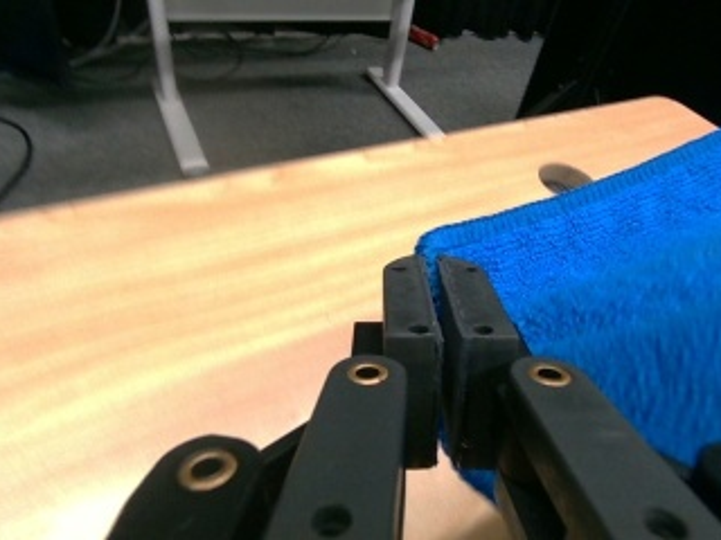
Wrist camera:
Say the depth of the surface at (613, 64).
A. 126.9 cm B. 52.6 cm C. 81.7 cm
A
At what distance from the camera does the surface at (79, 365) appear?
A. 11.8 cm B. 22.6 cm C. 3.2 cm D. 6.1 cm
B
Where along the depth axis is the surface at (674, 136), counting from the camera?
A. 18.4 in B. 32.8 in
A
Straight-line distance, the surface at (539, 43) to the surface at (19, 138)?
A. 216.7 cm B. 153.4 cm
A
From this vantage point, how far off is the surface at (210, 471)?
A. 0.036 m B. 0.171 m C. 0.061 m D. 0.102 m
C
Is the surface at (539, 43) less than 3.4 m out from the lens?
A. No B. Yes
B
